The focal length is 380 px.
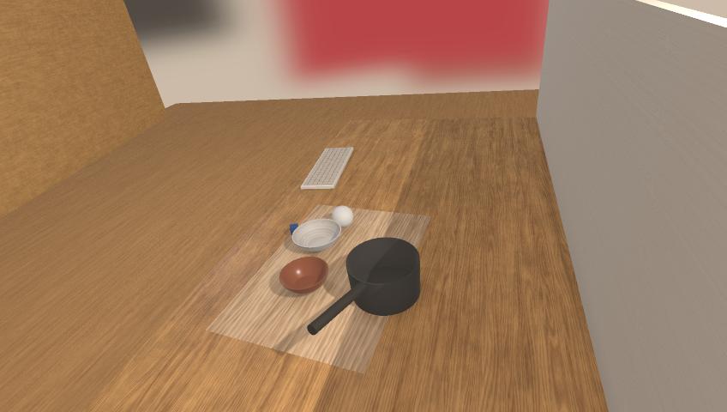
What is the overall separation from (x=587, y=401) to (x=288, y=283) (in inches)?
26.11

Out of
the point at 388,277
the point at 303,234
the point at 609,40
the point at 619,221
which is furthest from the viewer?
the point at 303,234

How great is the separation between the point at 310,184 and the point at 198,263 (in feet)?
4.622

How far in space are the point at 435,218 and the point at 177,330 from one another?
75.0cm

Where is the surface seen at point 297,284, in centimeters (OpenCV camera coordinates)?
(-16.7, 19.9, 97.7)

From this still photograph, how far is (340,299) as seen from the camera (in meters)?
0.764

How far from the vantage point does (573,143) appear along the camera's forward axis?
980 millimetres

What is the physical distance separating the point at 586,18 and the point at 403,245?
694 millimetres

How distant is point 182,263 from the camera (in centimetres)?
247.6

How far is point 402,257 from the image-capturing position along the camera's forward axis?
958 millimetres

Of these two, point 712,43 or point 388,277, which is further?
point 388,277

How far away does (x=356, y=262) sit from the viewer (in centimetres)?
94.4

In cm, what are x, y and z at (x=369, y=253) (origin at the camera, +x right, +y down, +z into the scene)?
(1.4, 11.9, 96.4)

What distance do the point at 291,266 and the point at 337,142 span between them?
0.944 meters

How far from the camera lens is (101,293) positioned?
2.308 meters

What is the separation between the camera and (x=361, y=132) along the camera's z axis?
1888 millimetres

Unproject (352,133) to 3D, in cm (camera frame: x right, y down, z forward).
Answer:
(-5.3, -35.7, 189.2)

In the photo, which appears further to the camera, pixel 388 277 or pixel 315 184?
pixel 315 184

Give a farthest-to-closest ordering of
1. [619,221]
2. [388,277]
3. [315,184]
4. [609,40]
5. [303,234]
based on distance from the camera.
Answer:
[315,184] > [303,234] > [388,277] > [609,40] > [619,221]

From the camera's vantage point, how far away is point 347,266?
2.899 feet

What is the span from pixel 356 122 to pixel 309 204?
0.839 metres

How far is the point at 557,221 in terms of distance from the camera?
1081mm

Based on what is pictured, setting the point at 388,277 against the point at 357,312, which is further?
the point at 388,277
